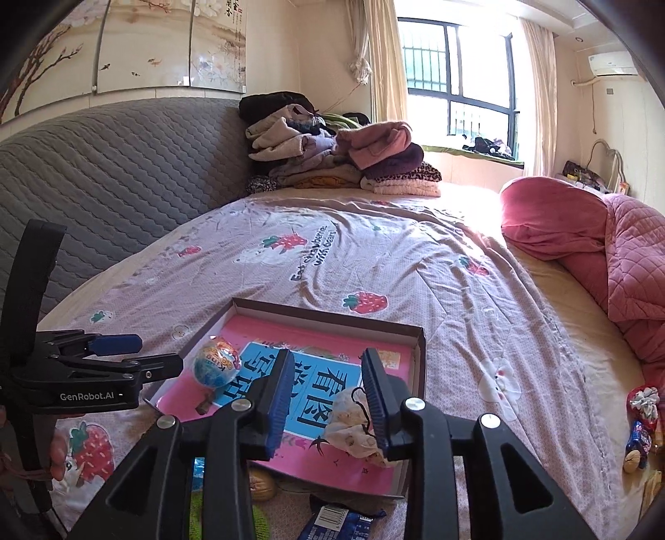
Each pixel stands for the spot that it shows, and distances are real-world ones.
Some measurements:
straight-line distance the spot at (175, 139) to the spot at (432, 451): 117.4 cm
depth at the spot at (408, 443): 6.7 cm
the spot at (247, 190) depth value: 124.5 cm
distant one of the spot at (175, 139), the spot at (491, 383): The spot at (175, 139)
